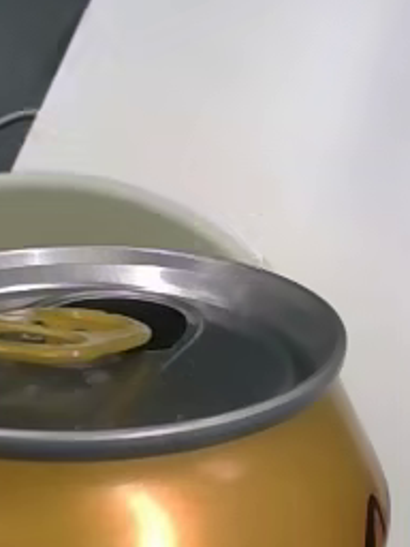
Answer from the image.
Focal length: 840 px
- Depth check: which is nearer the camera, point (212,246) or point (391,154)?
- point (212,246)
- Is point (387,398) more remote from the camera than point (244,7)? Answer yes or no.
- no
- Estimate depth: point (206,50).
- 62.8 cm
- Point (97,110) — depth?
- 59.3 cm
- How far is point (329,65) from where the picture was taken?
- 64.3 cm
